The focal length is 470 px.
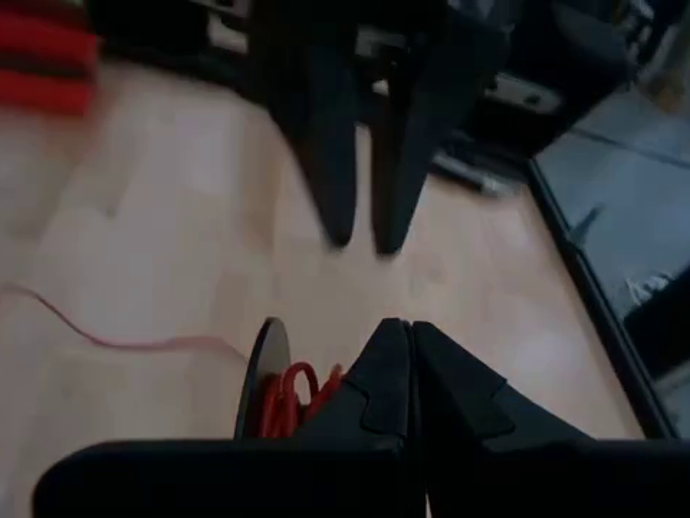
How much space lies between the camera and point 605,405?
0.42 m

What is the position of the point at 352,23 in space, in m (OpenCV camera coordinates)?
(0.002, -0.069, 0.136)

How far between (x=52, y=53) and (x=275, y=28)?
0.47 metres

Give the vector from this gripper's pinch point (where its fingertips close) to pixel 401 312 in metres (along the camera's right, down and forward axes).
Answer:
(0.036, 0.029, 0.308)

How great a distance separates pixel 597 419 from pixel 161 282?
1.272 feet

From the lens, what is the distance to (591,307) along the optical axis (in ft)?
1.63

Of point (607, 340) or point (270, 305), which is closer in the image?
point (270, 305)

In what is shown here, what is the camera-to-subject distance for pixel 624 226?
7.563 feet

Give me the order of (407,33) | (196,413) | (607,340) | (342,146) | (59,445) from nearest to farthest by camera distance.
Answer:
1. (342,146)
2. (407,33)
3. (59,445)
4. (196,413)
5. (607,340)

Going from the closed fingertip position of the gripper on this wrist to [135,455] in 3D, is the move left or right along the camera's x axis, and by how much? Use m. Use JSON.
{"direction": "left", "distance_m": 0.030}

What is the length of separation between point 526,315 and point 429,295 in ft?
0.36

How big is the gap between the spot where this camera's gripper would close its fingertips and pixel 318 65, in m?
0.08

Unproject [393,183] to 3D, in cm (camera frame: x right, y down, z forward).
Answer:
(1.5, -2.3, 14.3)

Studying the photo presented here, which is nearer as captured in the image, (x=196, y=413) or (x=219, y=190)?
(x=196, y=413)

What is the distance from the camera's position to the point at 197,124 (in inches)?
19.89

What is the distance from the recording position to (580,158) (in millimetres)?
2674

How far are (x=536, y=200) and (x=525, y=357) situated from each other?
274 millimetres

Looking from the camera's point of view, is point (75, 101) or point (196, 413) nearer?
point (196, 413)

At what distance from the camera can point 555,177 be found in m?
2.43

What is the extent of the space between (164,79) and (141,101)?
0.180 ft

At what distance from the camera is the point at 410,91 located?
14.6 centimetres

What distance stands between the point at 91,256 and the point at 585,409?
1.419 feet

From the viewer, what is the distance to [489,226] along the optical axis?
0.55 m

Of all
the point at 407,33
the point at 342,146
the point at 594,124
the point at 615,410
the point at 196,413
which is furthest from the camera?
the point at 594,124

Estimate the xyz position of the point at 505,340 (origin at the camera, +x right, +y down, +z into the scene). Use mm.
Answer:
(151, 77, 433)

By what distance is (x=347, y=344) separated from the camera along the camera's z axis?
376 mm

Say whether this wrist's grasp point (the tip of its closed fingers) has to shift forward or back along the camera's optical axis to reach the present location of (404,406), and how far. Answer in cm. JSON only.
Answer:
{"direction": "back", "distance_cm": 4.3}
